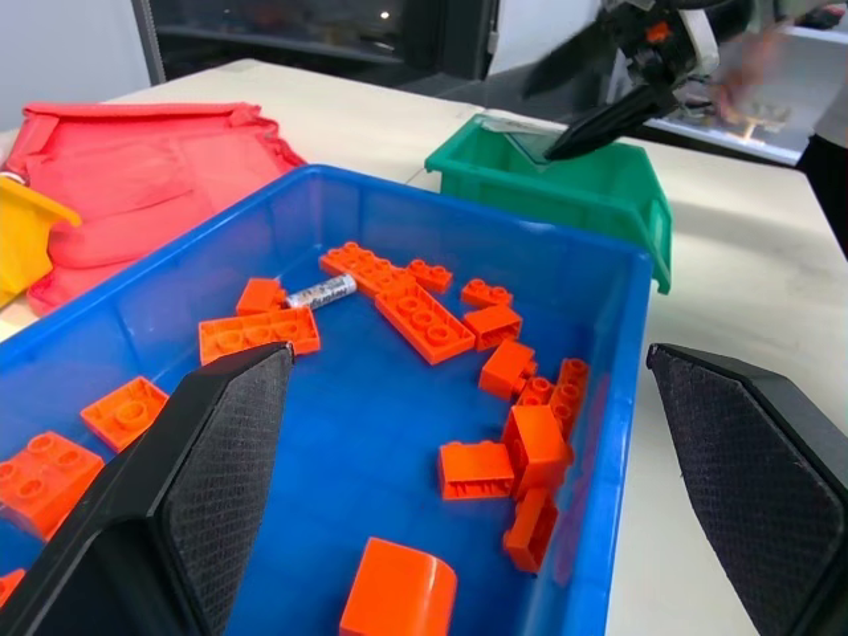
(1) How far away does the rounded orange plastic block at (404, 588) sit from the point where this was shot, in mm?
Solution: 167
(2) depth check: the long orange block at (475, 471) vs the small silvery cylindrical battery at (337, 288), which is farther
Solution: small silvery cylindrical battery
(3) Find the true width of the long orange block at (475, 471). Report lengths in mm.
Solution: 32
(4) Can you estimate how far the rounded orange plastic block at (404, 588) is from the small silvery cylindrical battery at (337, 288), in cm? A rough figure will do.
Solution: 19
